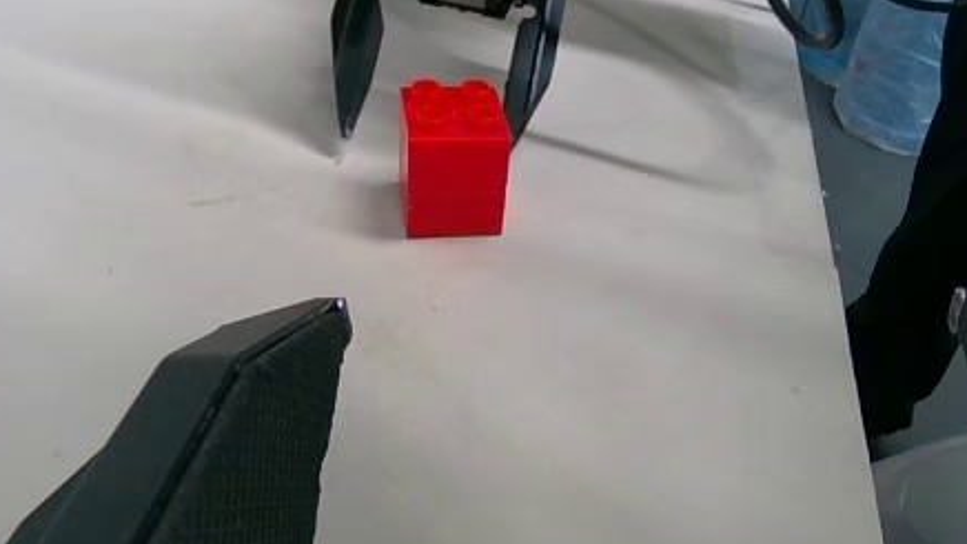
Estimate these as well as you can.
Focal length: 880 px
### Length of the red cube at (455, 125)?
47 mm

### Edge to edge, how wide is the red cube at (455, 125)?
31 mm

